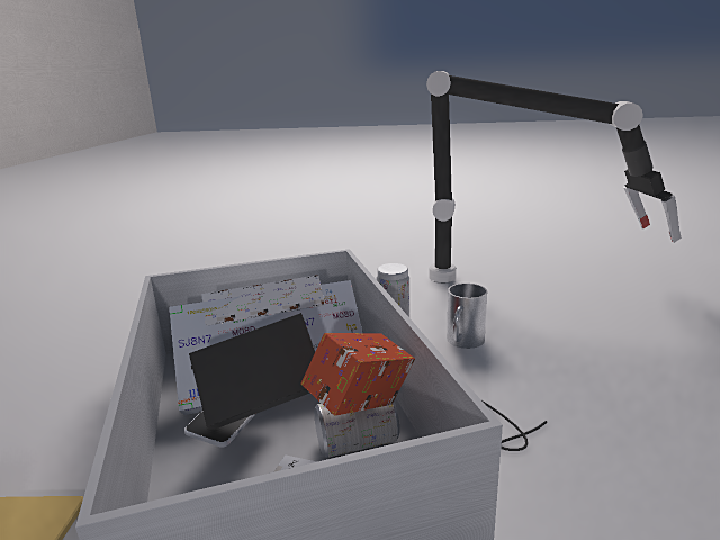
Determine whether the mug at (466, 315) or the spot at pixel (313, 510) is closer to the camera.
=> spot at pixel (313, 510)
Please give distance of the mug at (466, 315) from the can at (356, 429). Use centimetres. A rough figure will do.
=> 37
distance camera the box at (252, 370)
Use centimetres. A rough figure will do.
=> 69
